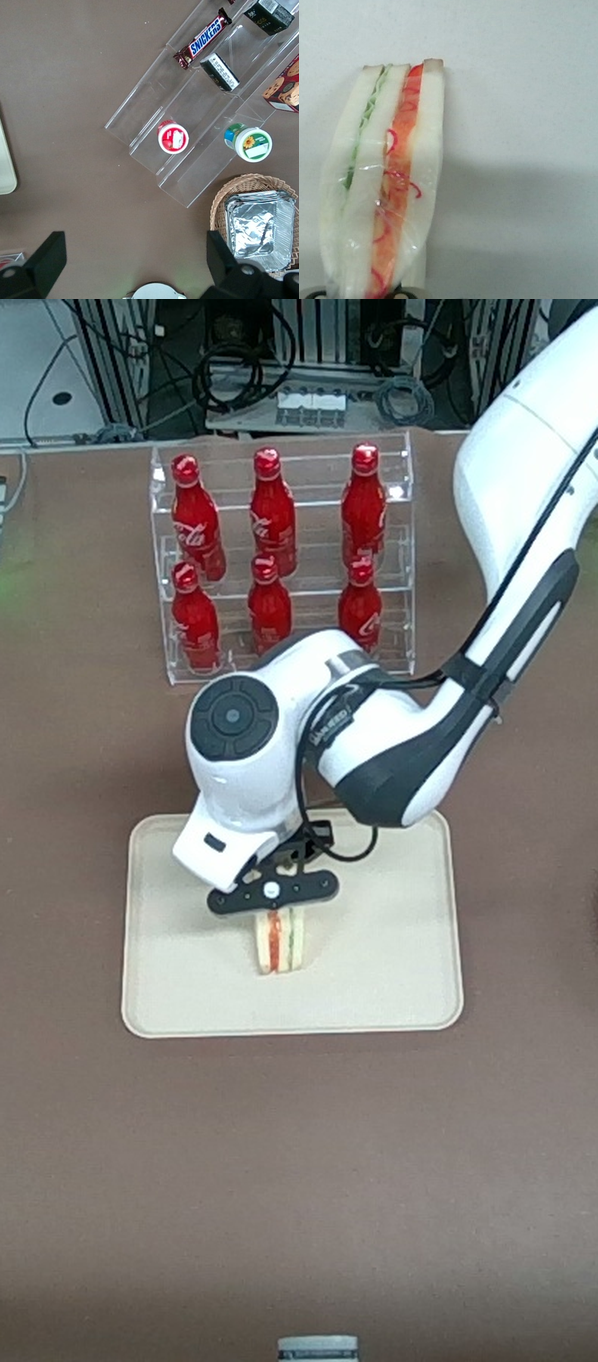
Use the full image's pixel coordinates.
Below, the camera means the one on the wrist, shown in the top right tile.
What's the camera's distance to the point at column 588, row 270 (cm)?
23 cm
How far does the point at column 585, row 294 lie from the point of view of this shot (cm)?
24 cm
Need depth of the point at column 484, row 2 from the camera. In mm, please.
203 mm
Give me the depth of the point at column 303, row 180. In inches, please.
8 in
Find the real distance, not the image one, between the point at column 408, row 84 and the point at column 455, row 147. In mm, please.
56 mm
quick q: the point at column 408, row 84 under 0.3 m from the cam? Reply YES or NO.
YES
